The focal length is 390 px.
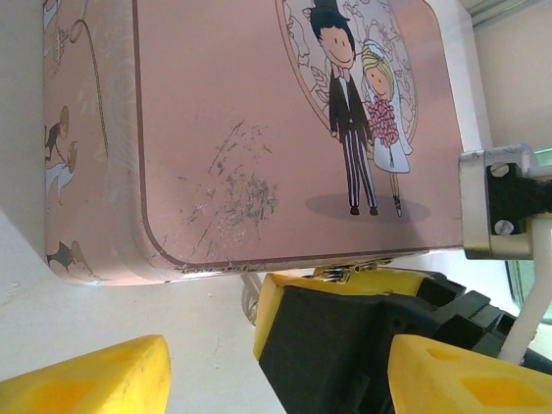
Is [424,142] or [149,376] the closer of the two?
[149,376]

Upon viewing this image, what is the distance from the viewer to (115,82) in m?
0.106

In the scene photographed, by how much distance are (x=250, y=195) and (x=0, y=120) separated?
0.353 ft

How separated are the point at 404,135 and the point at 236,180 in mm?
124

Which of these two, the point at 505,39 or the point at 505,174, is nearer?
the point at 505,174

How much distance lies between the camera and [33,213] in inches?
6.00

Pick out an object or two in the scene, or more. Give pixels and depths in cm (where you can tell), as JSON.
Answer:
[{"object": "small metal clasp", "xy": [351, 267]}, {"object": "pink box", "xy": [214, 104], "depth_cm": 11.9}]

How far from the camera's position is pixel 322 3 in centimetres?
17.2

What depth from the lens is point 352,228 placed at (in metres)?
0.161

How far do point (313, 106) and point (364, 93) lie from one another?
0.043m

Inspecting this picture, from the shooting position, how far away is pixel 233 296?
0.216 metres

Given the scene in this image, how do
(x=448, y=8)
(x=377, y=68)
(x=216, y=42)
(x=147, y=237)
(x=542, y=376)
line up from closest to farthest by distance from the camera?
(x=542, y=376)
(x=147, y=237)
(x=216, y=42)
(x=377, y=68)
(x=448, y=8)

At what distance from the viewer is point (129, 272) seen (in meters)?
0.105

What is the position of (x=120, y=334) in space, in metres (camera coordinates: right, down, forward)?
(-0.069, 0.056, 0.168)

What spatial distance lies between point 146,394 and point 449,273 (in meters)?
0.414

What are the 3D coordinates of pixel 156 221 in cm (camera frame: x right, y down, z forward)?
(-3.1, 0.4, 9.9)

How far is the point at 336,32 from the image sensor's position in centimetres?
17.6

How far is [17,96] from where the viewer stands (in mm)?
155
